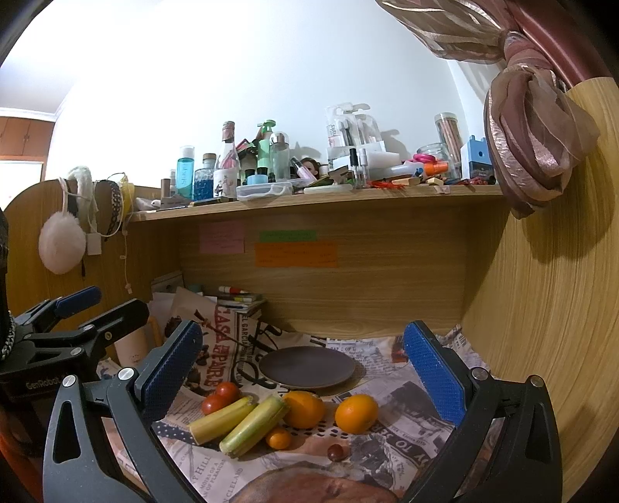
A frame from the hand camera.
Depth estimate for the spot at pixel (258,444), please. Use cm. Roughly is fine. Number only.
25

From this vantage point, how far off is the spot at pixel (430,404)? Use cm. Roughly is fine. Number only.
30

At which pixel can you see a dark grape, and how far away, in cm?
(335,452), 22 cm

